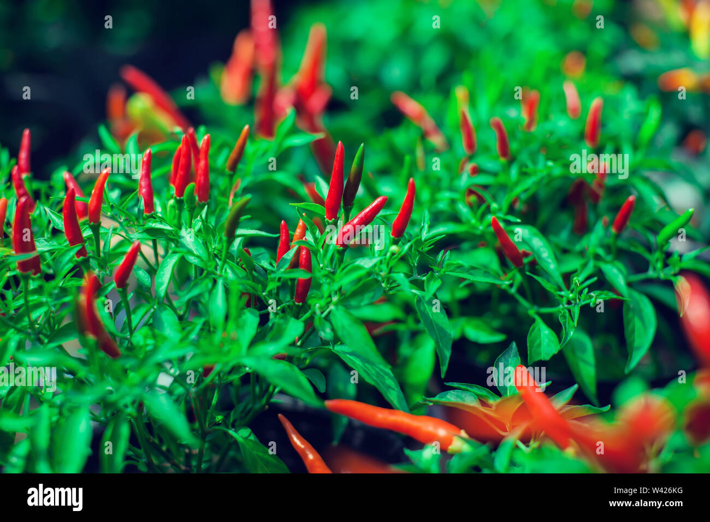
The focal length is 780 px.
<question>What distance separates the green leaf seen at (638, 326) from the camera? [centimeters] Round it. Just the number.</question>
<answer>36</answer>
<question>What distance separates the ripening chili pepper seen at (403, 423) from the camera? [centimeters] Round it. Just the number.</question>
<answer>33</answer>
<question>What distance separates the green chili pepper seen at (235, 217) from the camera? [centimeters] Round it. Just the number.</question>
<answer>31</answer>
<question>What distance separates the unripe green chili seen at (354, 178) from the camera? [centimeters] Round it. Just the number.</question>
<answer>34</answer>
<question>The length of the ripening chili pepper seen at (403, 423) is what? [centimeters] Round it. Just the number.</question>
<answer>6</answer>
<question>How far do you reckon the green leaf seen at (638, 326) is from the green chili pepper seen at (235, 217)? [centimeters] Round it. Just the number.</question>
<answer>19</answer>
